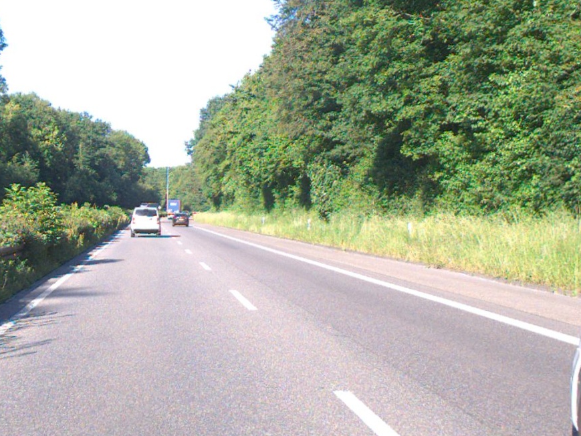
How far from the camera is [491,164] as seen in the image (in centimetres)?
3868

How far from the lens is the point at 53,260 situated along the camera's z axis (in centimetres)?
3037

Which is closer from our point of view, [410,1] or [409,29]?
[409,29]

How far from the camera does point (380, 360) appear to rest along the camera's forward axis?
11.9 m

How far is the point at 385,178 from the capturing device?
53.0m

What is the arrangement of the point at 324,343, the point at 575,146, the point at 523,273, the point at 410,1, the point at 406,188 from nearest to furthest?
1. the point at 324,343
2. the point at 523,273
3. the point at 575,146
4. the point at 410,1
5. the point at 406,188

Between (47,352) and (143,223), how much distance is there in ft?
173

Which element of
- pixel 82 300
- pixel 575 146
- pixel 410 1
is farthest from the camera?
pixel 410 1

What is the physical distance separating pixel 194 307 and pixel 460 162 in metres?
25.1

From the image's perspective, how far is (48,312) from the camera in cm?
1677

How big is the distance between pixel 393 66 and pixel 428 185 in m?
7.23

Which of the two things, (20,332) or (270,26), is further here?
(270,26)

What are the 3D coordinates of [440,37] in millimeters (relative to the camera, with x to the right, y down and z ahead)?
(6169, -7132, 45375)

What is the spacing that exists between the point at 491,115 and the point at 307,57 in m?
31.3

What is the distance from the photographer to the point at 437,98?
42.0 m

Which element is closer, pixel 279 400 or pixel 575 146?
pixel 279 400

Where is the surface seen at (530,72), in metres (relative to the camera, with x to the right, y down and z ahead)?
(7.72, -4.50, 35.93)

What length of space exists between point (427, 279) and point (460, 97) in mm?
12653

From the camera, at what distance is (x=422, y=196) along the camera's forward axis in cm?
4930

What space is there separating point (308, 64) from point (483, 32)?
1249 inches

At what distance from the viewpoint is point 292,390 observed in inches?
382

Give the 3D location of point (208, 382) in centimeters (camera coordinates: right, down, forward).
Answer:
(-77, 147, 1015)

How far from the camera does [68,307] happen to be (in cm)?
1755
